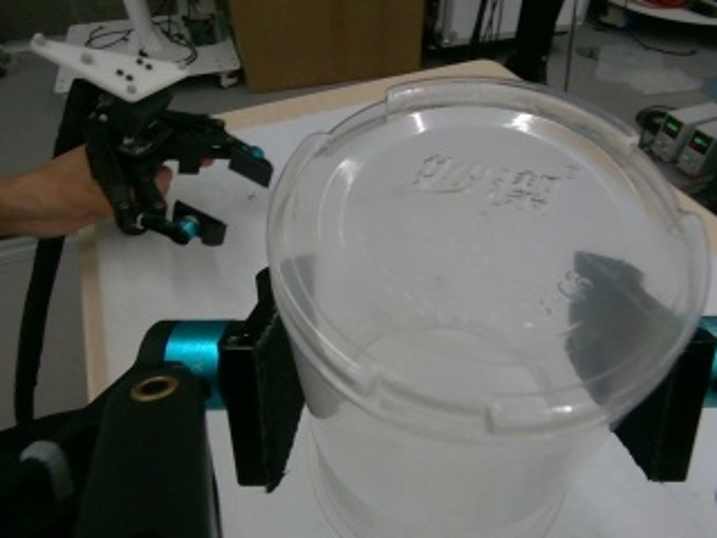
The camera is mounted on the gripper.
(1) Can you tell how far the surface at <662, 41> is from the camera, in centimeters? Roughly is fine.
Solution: ~234 cm
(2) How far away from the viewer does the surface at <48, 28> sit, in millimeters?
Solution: ~1842 mm
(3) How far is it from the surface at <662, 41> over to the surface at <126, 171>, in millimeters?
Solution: ~2824 mm
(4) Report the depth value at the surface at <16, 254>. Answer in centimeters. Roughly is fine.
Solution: ~118 cm
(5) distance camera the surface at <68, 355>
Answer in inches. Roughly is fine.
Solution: ~38 in
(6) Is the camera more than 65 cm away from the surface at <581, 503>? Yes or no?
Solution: no
